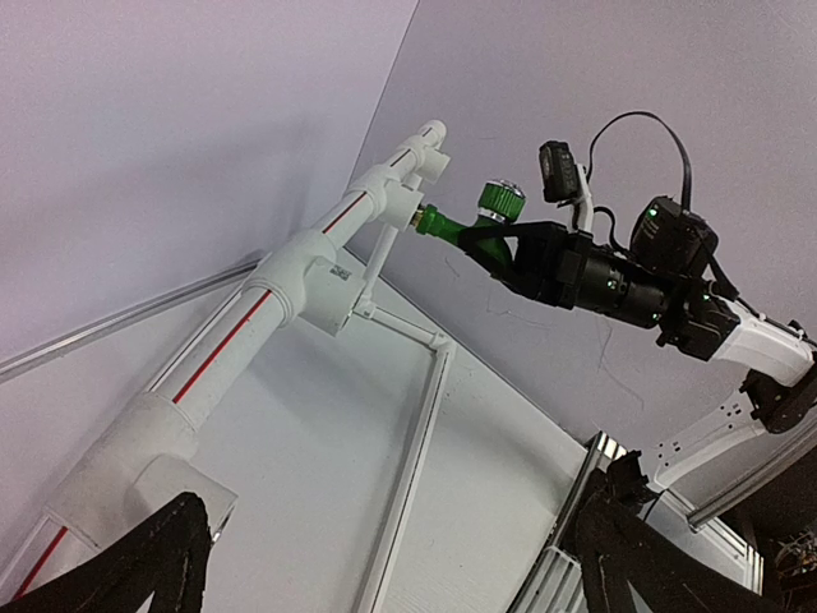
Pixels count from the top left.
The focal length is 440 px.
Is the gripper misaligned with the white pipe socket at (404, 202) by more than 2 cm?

no

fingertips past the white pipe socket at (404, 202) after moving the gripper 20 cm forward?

no

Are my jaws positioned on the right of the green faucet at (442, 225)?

no

